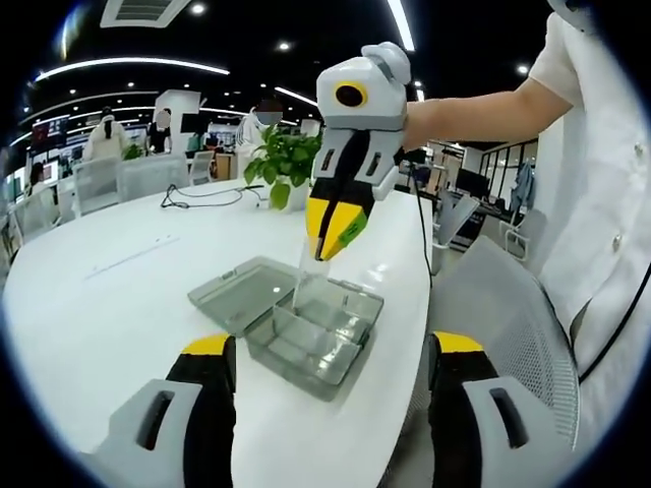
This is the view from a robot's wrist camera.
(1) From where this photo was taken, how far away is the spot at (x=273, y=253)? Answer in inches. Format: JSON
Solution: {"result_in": 17.8}
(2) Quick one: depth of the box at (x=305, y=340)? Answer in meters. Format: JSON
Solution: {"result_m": 0.247}
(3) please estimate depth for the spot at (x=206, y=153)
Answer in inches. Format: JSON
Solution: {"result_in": 92.1}
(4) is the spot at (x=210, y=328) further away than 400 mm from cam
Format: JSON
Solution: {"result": false}
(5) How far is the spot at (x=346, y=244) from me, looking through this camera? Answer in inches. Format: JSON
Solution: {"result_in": 6.5}
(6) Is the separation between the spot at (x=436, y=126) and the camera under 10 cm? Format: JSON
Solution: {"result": false}
